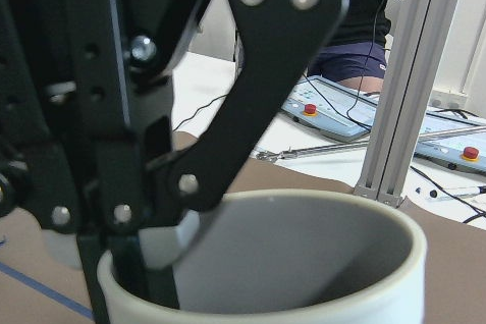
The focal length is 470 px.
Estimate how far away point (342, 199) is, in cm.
14.2
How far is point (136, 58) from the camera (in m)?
0.099
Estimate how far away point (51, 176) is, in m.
0.112
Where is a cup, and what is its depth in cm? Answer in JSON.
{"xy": [301, 283], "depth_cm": 15.1}
